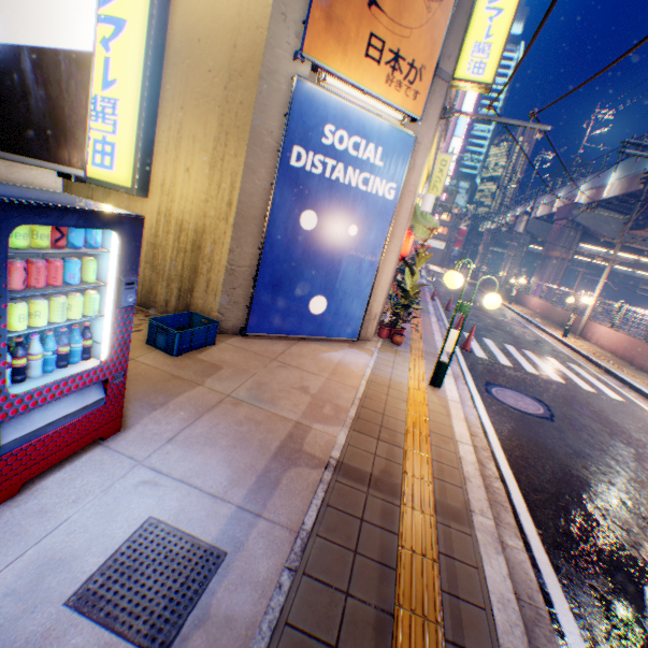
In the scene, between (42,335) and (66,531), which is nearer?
(66,531)

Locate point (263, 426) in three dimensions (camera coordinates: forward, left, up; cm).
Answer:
(404, 70, -118)

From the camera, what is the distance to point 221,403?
427 centimetres

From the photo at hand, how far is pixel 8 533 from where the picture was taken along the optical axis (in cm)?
226

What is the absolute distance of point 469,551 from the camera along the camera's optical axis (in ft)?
9.99

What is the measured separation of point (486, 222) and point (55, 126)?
79319mm

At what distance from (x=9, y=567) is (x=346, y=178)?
632 centimetres

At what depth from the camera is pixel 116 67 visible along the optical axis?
5.44 m

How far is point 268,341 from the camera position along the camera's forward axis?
21.9ft

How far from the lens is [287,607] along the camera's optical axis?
2.26 meters

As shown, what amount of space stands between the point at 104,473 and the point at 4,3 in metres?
3.33

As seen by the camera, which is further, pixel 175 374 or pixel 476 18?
pixel 476 18

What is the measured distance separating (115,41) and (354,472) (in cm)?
726

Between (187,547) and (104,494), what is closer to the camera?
(187,547)

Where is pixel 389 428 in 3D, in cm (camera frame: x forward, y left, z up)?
(470, -89, -141)

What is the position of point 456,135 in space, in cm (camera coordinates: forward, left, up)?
(5069, -1976, 2817)

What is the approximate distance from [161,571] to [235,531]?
1.81 ft

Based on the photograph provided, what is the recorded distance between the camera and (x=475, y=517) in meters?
3.47

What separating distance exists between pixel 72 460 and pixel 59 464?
0.29 ft

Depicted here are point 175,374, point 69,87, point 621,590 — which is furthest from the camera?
point 175,374

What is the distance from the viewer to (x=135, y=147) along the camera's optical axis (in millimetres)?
5653

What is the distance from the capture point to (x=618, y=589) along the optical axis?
334cm

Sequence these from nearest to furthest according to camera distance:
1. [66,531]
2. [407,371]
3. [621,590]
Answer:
[66,531], [621,590], [407,371]
